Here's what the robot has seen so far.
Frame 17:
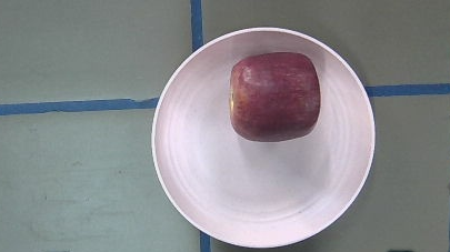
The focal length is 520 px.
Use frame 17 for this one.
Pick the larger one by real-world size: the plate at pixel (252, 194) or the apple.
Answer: the plate
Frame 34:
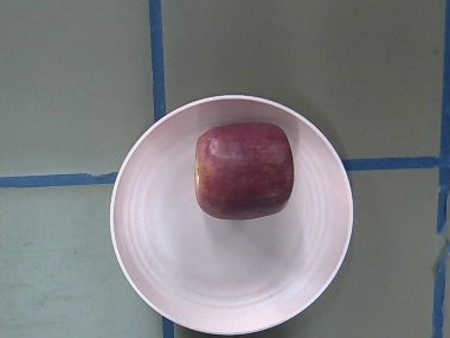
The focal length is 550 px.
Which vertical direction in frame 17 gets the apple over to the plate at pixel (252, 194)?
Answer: down
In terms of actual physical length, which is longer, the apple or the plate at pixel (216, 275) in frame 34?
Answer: the plate
